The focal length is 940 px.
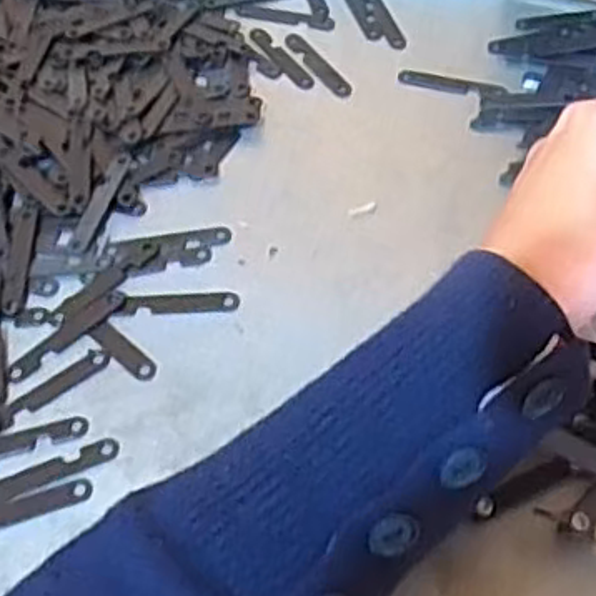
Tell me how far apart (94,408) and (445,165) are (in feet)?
0.591

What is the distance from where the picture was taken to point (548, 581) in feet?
0.975

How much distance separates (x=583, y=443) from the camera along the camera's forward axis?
317 millimetres

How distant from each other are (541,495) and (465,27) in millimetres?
255

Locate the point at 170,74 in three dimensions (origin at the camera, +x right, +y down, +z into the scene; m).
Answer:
(-0.060, -0.106, 0.445)

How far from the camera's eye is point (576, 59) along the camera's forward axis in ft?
1.455

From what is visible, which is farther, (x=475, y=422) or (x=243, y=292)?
(x=243, y=292)

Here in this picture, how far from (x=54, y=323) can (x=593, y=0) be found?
1.020 feet

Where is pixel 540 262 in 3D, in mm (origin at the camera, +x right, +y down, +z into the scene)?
(70, -10, 269)

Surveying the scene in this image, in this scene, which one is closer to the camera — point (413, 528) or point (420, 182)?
point (413, 528)

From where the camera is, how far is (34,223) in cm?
39.9

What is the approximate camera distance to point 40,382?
0.356 metres

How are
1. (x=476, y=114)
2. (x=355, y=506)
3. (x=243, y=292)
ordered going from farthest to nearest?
(x=476, y=114), (x=243, y=292), (x=355, y=506)

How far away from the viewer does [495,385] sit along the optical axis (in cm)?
26.1

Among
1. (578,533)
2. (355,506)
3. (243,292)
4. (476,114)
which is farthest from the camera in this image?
(476,114)

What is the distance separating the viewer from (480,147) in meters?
0.413

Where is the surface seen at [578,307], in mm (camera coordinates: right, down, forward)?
(81, 3, 267)

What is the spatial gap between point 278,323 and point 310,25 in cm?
18.4

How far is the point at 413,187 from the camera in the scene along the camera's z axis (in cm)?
40.3

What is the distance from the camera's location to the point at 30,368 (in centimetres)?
35.9

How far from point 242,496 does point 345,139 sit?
0.210 meters

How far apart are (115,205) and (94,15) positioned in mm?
128

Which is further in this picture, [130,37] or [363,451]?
[130,37]
